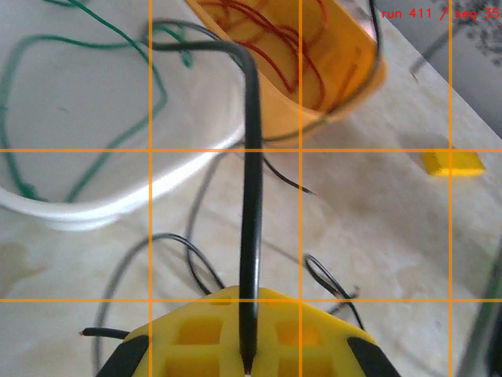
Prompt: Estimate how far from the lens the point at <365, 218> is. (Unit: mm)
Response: 291 mm.

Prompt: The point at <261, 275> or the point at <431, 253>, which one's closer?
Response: The point at <261, 275>.

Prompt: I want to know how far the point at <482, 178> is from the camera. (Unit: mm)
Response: 402 mm.

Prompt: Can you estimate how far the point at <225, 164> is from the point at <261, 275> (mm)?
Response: 92 mm.

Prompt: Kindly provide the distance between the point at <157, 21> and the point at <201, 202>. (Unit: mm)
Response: 144 mm.

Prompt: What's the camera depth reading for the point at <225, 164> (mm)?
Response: 255 mm.

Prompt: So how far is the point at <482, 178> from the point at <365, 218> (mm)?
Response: 233 mm.

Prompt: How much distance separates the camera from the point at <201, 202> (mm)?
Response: 232 mm.

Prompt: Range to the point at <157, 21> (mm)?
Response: 236 mm.

